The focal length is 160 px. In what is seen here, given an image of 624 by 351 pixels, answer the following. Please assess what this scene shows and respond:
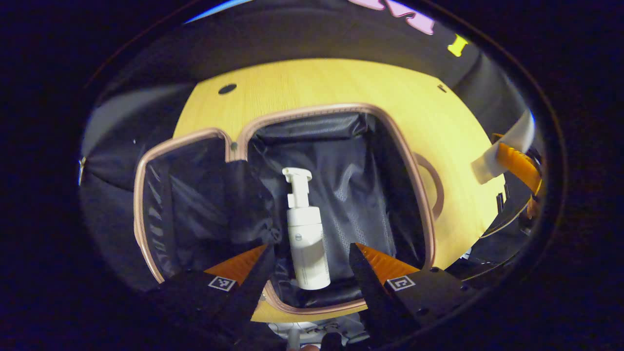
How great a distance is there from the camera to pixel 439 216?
9.28 inches

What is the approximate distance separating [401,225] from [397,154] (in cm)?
11.7

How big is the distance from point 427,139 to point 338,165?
10.22 inches

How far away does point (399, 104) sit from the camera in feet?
1.073

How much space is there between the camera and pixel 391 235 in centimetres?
21.2

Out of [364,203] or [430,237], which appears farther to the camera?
[364,203]

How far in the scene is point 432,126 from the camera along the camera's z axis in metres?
0.314

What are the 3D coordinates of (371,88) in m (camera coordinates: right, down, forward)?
(0.148, -0.272, 0.335)

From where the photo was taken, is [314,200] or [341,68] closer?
[314,200]

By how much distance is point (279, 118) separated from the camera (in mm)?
196

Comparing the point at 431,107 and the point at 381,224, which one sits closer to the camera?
the point at 381,224

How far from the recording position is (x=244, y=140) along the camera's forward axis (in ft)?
0.622

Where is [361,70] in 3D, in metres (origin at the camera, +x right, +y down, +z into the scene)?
(0.144, -0.380, 0.360)

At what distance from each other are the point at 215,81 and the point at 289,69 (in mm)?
232

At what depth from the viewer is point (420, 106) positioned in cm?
33.4

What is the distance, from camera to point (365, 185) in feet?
0.767

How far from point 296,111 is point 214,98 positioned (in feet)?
0.951
